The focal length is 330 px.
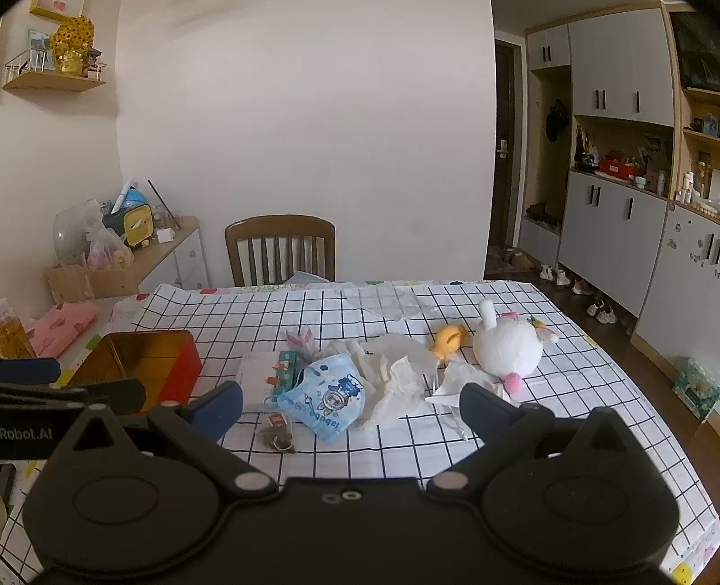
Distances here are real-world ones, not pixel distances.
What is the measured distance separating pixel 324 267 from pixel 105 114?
3.791ft

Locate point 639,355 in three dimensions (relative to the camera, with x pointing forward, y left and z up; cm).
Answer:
(157.5, -185.7, -31.4)

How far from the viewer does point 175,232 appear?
1136mm

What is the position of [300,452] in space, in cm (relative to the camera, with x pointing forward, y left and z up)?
(36.0, 6.2, -16.8)

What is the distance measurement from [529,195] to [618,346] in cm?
176.4

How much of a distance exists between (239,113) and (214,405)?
133.4 centimetres

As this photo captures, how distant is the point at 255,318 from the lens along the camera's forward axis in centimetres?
62.7

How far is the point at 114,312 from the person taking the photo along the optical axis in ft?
2.068

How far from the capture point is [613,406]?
14.69 inches

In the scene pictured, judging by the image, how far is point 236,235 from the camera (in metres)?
1.250

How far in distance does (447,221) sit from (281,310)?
1.016 metres

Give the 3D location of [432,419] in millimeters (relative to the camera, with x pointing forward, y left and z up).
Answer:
(399, -99, -141)

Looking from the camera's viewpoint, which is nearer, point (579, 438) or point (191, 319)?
point (579, 438)

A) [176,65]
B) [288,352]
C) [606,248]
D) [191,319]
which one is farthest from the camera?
[606,248]

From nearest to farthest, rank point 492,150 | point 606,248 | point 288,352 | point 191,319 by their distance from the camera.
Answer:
1. point 288,352
2. point 191,319
3. point 492,150
4. point 606,248

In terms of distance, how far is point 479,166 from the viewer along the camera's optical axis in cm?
130.5

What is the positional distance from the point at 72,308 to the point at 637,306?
2.749 meters

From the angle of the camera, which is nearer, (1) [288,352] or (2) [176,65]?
(1) [288,352]

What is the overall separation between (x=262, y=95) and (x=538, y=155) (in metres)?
2.699

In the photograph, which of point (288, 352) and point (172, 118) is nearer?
point (288, 352)

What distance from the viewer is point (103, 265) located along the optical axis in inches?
29.62

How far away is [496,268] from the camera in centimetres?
272.2

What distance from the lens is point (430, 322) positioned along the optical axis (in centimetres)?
60.8
